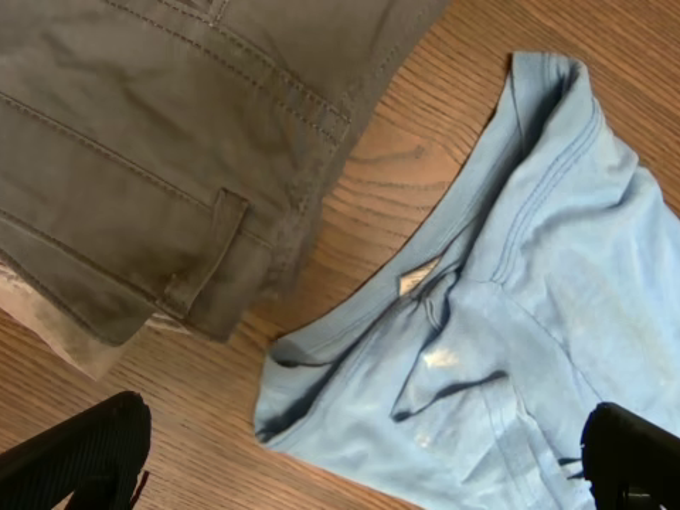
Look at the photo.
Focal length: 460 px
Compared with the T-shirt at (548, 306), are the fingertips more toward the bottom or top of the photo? bottom
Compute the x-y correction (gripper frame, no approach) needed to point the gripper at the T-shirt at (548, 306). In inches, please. 4.0 inches right; 2.7 inches down
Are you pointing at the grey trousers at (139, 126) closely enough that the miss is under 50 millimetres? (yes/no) no
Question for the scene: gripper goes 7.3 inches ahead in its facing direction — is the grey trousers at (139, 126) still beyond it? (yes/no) no
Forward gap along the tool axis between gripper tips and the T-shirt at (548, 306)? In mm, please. 151 millimetres
